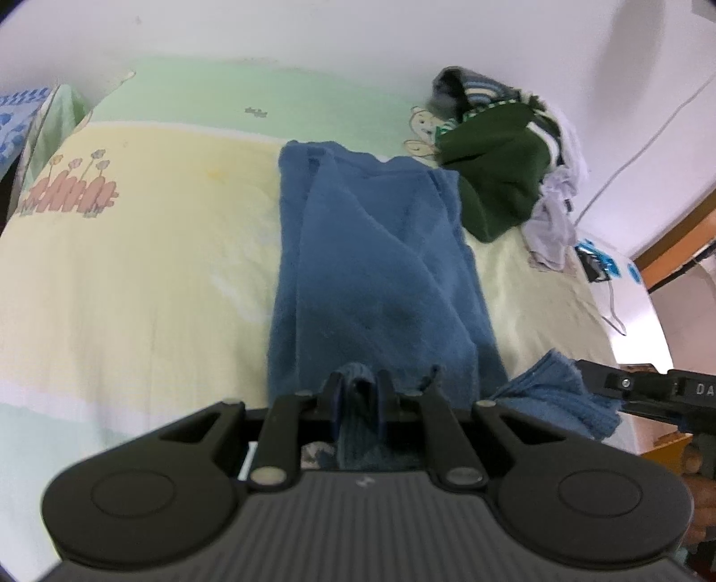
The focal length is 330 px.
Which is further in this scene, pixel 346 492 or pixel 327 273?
pixel 327 273

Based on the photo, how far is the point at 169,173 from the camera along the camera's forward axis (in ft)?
0.876

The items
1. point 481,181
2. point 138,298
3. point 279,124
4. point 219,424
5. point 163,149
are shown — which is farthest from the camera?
point 481,181

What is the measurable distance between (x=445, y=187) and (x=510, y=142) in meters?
0.143

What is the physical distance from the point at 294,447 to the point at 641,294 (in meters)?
1.307

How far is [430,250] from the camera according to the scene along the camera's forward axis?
0.300m

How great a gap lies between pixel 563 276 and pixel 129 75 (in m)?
0.735

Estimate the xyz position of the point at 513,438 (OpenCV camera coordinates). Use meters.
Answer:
(0.036, 0.035, 0.073)

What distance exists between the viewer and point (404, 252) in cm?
26.3

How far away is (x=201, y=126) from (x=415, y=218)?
27.1 cm

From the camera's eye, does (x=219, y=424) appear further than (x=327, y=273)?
No

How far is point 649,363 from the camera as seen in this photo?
0.707 metres

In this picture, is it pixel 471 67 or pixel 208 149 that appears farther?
pixel 471 67

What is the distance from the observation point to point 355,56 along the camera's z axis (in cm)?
45.3

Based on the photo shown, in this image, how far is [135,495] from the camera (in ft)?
0.147

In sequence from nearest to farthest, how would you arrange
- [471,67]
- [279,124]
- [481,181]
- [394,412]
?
[394,412] → [279,124] → [481,181] → [471,67]

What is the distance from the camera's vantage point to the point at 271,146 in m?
0.340

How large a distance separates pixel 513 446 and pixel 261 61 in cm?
60.2

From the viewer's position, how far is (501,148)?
390 millimetres

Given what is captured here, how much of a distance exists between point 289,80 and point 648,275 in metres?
1.567

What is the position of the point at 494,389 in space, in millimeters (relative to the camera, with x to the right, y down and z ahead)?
(105, 75, 255)

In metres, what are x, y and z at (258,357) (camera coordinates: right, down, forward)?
(-0.076, 0.041, 0.221)

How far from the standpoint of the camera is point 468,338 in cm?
26.1
